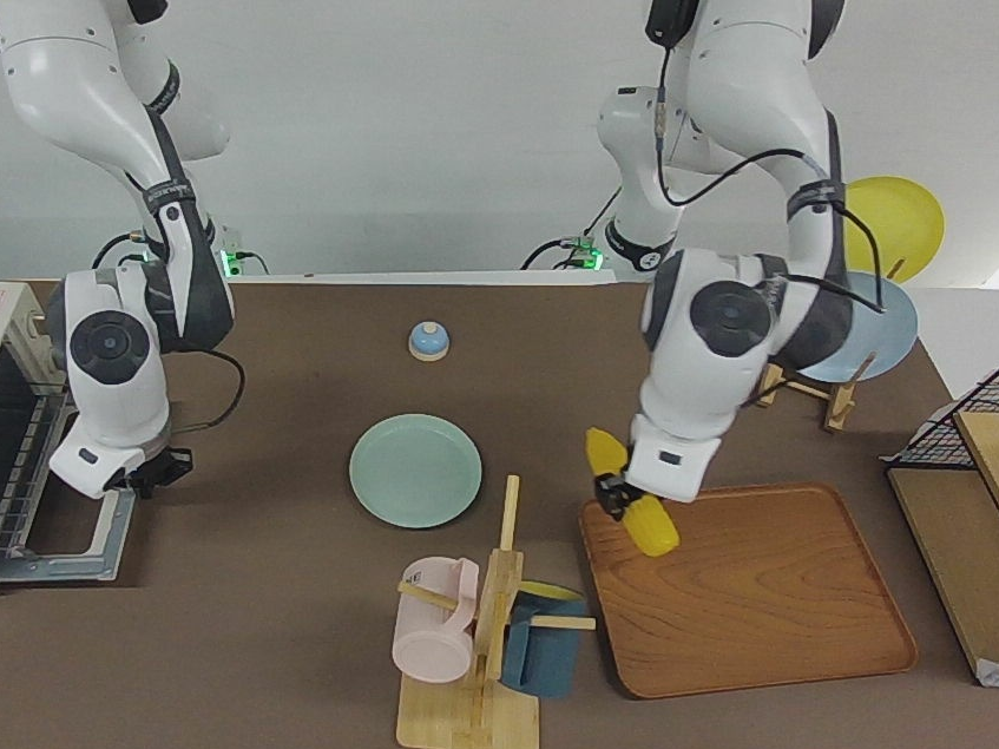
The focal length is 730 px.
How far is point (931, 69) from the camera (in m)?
1.617
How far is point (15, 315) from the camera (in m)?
0.923
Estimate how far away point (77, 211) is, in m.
1.840
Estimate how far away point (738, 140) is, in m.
0.729
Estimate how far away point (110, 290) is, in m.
0.706
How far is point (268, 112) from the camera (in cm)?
163.7
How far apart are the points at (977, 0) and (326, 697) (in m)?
1.868
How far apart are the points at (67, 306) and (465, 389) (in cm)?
59.0
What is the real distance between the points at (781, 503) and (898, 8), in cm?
120.5
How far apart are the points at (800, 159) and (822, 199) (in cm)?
4.6
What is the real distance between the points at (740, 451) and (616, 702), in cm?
42.4
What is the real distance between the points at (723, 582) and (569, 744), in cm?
29.5
